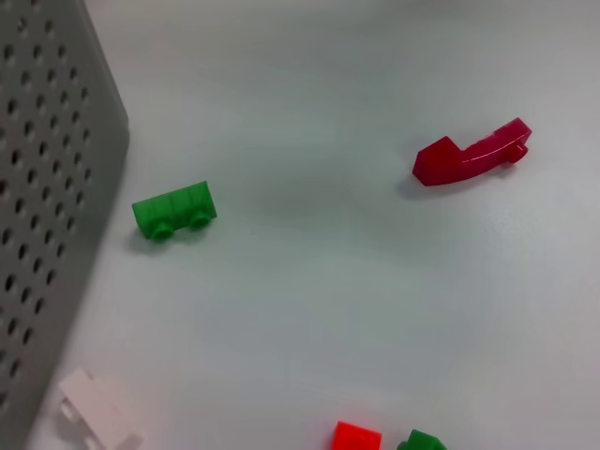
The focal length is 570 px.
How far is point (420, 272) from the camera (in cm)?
23.1
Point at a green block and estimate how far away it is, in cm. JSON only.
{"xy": [188, 206], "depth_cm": 23.1}
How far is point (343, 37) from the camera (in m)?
0.290
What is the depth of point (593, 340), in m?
0.216
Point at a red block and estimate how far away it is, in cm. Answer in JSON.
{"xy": [351, 436], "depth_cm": 19.5}
